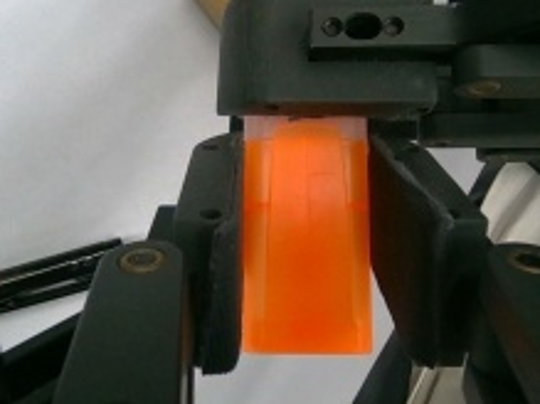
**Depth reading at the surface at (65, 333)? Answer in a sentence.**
From the viewpoint of this photo, the surface at (65, 333) is 0.072 metres away.

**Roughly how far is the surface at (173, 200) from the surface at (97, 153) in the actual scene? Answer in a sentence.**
The segment joining the surface at (173, 200) and the surface at (97, 153) has a length of 0.035 metres.

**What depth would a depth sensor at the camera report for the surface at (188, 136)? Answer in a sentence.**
Seen from the camera, the surface at (188, 136) lies at a depth of 0.224 metres.

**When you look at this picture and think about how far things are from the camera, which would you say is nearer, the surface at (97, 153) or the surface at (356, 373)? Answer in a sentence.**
Comparing how far the surface at (97, 153) and the surface at (356, 373) are from the camera, the nearer is the surface at (97, 153).

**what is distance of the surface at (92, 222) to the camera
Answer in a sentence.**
The image puts the surface at (92, 222) at a depth of 0.206 metres.

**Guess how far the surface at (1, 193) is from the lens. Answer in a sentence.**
The estimated depth of the surface at (1, 193) from the camera is 0.194 metres.

